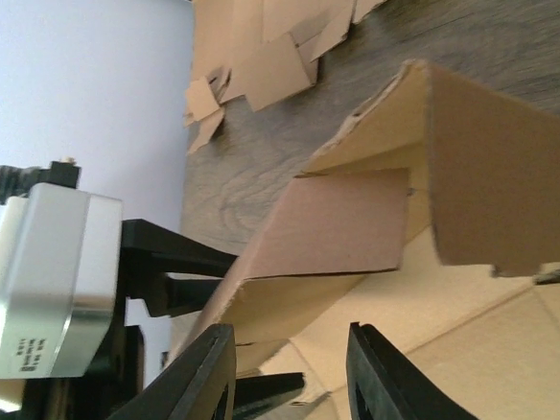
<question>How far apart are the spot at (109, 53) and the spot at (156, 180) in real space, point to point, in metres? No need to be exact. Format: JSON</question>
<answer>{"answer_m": 0.25}</answer>
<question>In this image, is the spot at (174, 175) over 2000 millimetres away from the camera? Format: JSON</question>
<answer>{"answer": false}</answer>
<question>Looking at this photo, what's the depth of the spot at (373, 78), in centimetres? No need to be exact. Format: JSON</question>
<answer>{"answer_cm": 27}</answer>
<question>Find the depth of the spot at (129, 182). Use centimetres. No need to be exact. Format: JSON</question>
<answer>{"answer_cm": 70}</answer>
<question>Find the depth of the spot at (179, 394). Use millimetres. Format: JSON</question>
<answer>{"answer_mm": 59}</answer>
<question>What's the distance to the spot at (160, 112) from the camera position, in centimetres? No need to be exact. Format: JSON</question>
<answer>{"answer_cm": 73}</answer>
